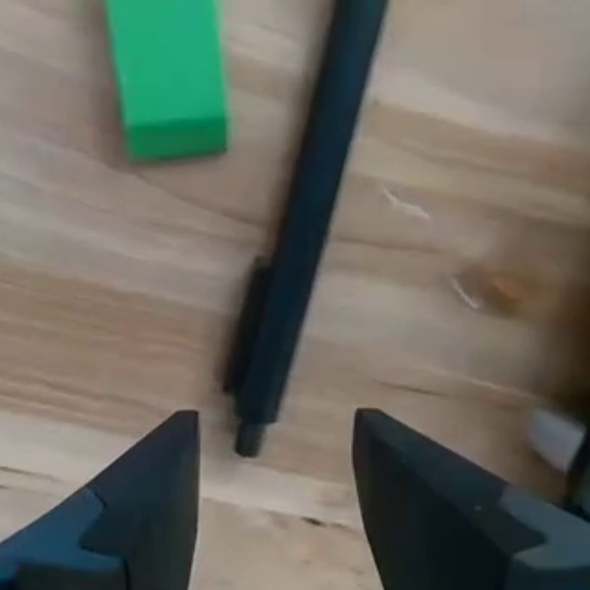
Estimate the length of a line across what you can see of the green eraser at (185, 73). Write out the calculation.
True size ≈ 1.9 cm
Edges: (118, 81), (222, 70)
Size in the image = √((222 − 118)² + (81 − 70)²) = 105 px
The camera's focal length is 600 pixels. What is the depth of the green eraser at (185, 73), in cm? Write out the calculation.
Distance from the camera = focal length × true size ÷ size in the image = 600 × 1.9 ÷ 105 = 10.9 cm
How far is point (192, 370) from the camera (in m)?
0.128
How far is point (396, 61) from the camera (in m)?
0.117
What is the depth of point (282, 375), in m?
0.127
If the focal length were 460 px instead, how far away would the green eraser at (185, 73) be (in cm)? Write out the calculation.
Distance from the camera = focal length × true size ÷ size in the image = 460 × 1.9 ÷ 105 = 8.3 cm
